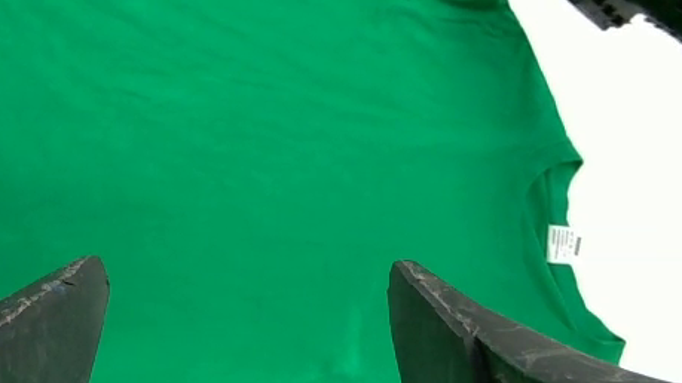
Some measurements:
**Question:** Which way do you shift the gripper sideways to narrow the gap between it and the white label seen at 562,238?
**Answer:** right

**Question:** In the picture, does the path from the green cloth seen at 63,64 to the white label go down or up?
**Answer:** down

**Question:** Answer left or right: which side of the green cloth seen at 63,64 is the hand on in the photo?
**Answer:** right

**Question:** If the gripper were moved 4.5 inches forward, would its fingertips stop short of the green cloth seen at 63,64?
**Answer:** yes

